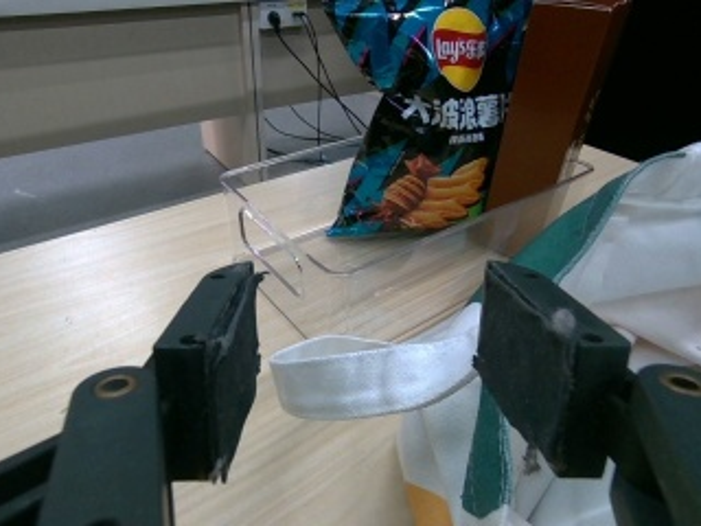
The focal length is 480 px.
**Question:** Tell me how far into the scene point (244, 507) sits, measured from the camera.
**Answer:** 23.2cm

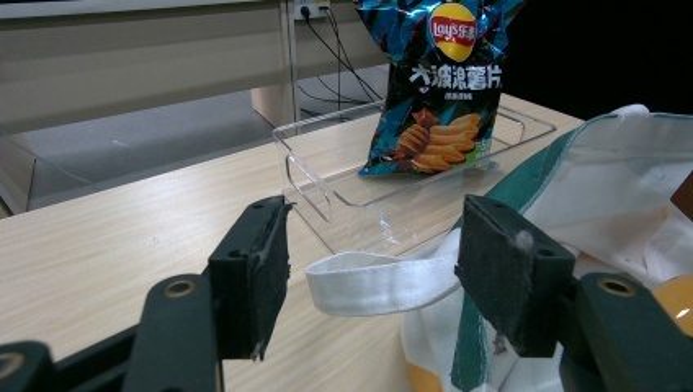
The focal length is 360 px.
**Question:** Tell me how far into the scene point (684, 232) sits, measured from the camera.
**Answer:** 27.3cm

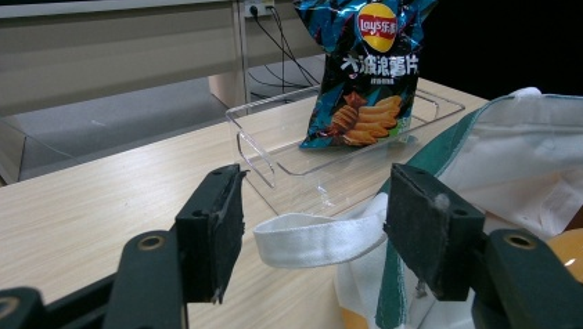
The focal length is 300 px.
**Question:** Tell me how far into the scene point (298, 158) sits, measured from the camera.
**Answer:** 41.9cm

